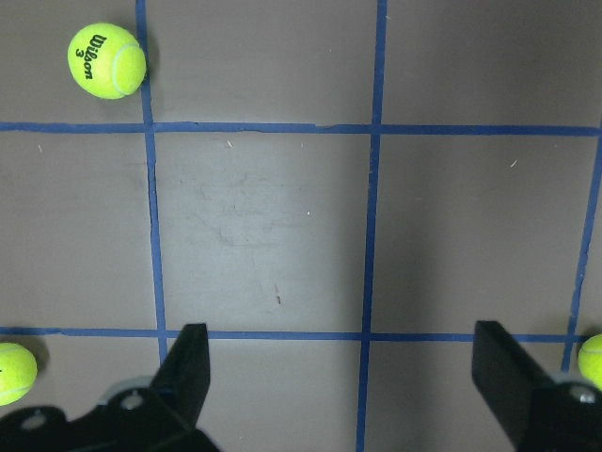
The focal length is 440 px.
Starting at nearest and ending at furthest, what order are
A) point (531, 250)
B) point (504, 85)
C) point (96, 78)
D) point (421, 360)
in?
point (96, 78) < point (504, 85) < point (531, 250) < point (421, 360)

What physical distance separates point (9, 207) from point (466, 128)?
1.671ft

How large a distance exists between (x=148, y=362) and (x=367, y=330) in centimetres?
26.9

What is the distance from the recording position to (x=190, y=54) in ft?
1.48

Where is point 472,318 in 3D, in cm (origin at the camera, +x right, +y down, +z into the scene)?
(19.4, 11.1, 51.9)

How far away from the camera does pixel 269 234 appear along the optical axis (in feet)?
1.63

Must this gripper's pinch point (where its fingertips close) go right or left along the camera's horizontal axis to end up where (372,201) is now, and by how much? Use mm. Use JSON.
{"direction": "right", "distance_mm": 59}

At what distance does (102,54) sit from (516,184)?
436 millimetres

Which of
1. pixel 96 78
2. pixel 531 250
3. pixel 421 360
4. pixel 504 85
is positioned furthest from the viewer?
pixel 421 360

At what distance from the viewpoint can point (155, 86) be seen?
1.505 feet

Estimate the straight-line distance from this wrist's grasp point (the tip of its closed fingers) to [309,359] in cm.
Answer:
39.5

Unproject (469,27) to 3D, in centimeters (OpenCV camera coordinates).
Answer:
(16.2, -19.8, 44.2)

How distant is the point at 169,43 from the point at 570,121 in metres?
0.43

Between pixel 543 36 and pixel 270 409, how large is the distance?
20.50 inches

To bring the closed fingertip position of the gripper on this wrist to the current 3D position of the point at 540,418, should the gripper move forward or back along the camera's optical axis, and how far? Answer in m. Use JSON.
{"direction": "back", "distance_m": 0.069}

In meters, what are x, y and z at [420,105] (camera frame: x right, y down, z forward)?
(0.118, -0.124, 0.461)

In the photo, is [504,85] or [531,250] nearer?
[504,85]

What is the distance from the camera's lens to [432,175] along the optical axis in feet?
1.57

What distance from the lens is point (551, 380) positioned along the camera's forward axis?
11.0 cm

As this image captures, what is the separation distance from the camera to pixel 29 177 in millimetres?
483

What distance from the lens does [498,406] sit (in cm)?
12.5

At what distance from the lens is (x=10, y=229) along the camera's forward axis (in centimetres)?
49.8

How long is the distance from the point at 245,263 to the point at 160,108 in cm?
19.1

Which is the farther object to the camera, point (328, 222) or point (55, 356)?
point (55, 356)

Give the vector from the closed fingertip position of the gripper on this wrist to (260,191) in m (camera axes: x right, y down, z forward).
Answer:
(-0.065, -0.075, 0.326)

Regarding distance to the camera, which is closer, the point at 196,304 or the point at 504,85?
the point at 504,85

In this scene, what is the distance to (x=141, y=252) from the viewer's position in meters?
0.50
